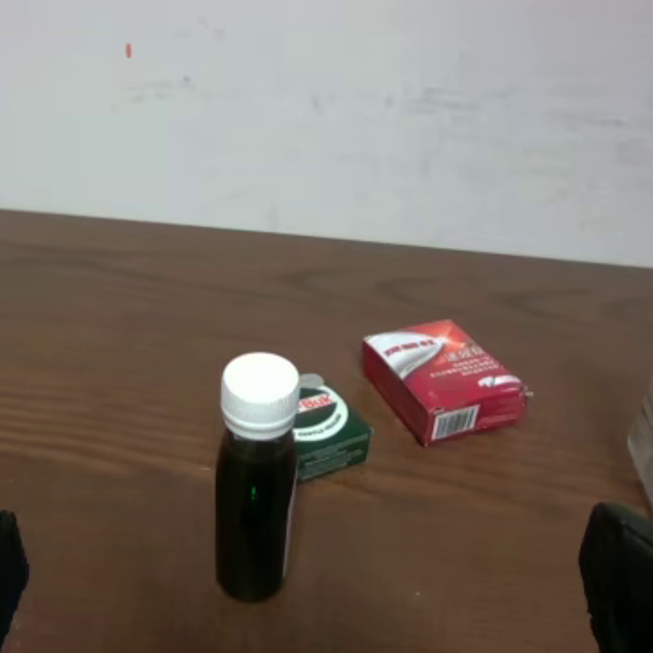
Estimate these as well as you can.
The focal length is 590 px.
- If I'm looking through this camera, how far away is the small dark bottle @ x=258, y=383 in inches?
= 8.4
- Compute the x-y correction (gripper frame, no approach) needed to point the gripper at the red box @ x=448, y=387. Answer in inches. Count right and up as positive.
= +3.8, -4.6
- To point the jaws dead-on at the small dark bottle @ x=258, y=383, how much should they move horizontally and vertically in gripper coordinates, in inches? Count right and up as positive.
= -0.4, -1.6
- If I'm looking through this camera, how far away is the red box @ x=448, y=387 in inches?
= 13.9
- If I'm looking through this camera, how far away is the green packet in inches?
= 12.7
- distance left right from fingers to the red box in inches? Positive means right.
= +3.8
